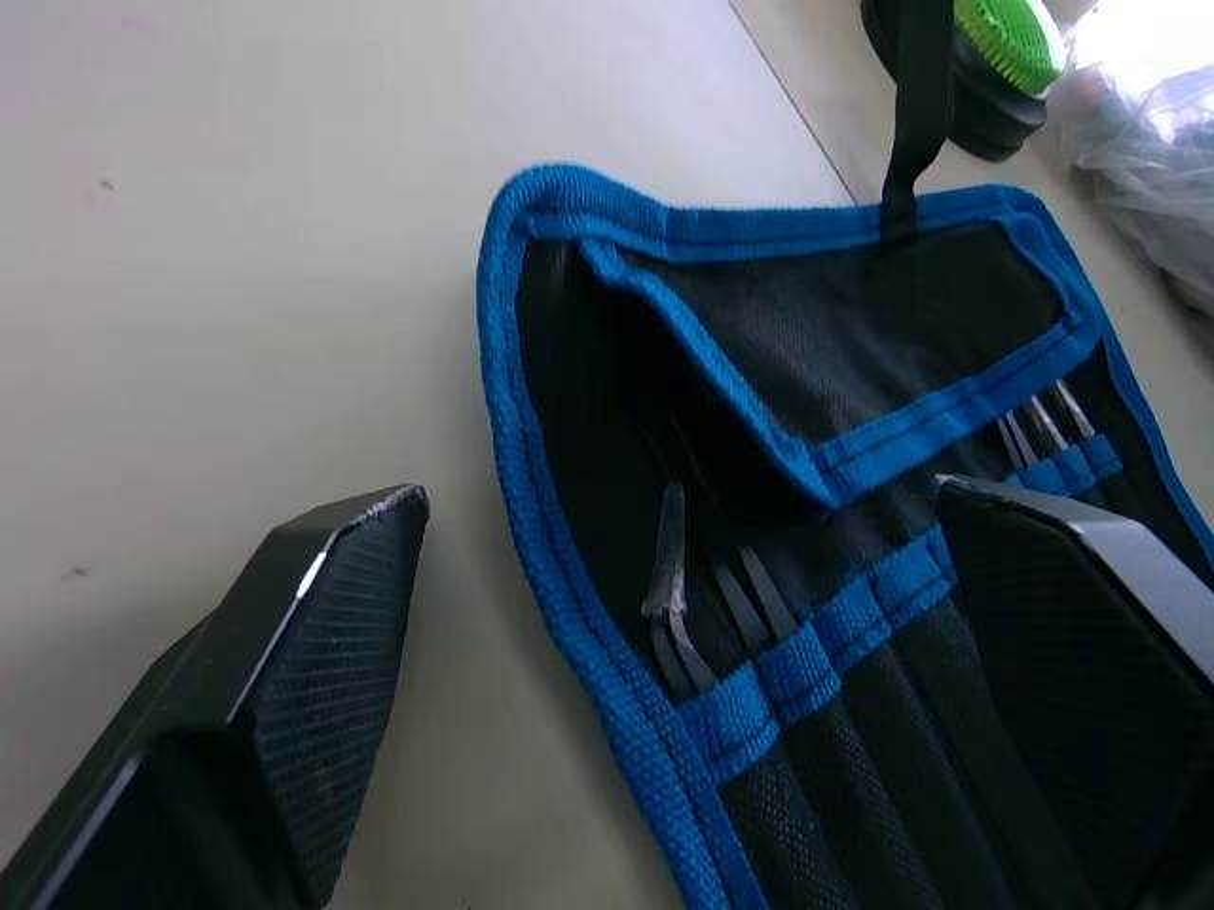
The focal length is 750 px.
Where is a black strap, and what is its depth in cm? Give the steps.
Location: (934, 109)
Edge pixels: (895, 117), (950, 122)
Span in pixels = √((950 − 895)² + (122 − 117)²) = 55 px
Actual span ≈ 1.4 cm
Depth = focal length × actual span ÷ span in pixels = 750 × 1.4 ÷ 55 = 19.1 cm
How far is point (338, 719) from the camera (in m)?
0.071
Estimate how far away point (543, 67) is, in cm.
16.7
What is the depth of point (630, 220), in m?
0.131
